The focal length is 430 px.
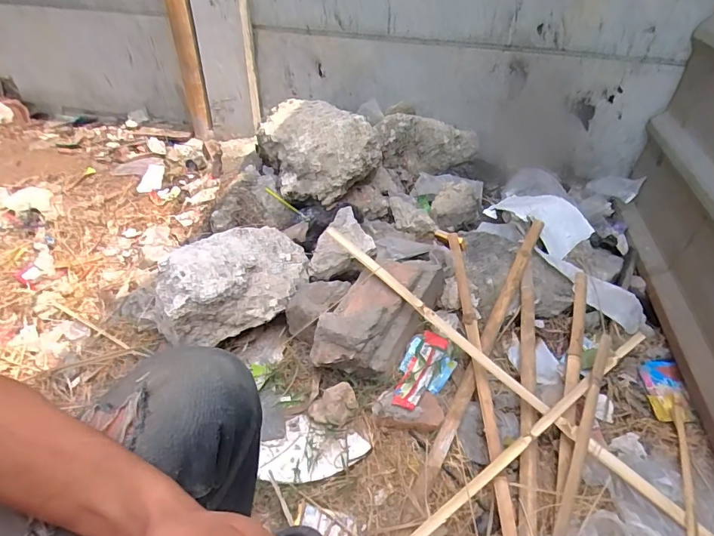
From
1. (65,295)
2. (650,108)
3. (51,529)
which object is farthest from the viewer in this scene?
(650,108)

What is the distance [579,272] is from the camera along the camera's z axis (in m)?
1.111

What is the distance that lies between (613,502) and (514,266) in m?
0.531

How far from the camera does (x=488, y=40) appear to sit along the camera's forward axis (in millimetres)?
1276

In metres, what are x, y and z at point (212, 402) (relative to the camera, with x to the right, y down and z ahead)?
(-0.120, 0.112, 0.359)

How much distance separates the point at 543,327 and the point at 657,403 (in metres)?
0.265

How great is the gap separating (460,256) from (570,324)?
0.983ft

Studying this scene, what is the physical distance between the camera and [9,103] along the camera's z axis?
5.278ft

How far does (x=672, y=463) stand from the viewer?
2.638 feet

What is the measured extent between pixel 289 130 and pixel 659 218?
106.1 cm

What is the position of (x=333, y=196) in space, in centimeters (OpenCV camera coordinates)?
(-6.4, -19.8, 119.6)

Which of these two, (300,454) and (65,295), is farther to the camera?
(65,295)

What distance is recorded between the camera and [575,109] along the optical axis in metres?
1.331

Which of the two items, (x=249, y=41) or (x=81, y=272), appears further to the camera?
(x=249, y=41)

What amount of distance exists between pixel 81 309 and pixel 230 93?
0.824m

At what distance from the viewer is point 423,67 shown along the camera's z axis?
137.1 centimetres

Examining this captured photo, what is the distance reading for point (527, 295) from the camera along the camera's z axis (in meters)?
1.015

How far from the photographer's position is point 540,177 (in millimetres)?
1343

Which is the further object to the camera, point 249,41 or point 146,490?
point 249,41

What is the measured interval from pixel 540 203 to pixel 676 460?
699 mm

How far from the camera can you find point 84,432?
0.319 metres

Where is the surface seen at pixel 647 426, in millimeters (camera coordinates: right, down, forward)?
(583, 319, 866)

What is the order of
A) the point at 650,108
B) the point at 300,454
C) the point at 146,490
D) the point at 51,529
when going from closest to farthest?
the point at 146,490 → the point at 51,529 → the point at 300,454 → the point at 650,108
